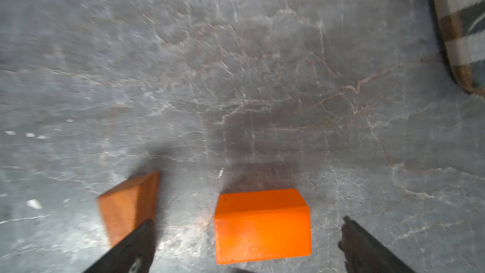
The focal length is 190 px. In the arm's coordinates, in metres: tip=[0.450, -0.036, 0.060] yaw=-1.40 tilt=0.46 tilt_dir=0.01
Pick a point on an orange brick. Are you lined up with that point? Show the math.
Orange brick: at (261, 221)
Going straight down, the gripper lands at: (250, 205)
Offset right in the picture ≈ 0.007 m
Offset up in the picture ≈ -0.007 m
Picture right, in the arm's axes = (cos(yaw), sin(yaw)) = (cos(-1.40), sin(-1.40)) = (0.170, -0.985)
Picture up, in the arm's axes = (-sin(yaw), cos(yaw)) = (0.985, 0.170)
Move = offset right × picture right + offset up × picture up = 0.007 × (0.170, -0.985) + (-0.007) × (0.985, 0.170) = (-0.006, -0.008) m
Goal = tip + move = (0.450, -0.036) + (-0.006, -0.008) = (0.444, -0.044) m
Distance to move = √((-0.006)² + (-0.008)²) = 0.010 m
Lined up (within 0.02 m)? 0.010 < 0.02, so yes
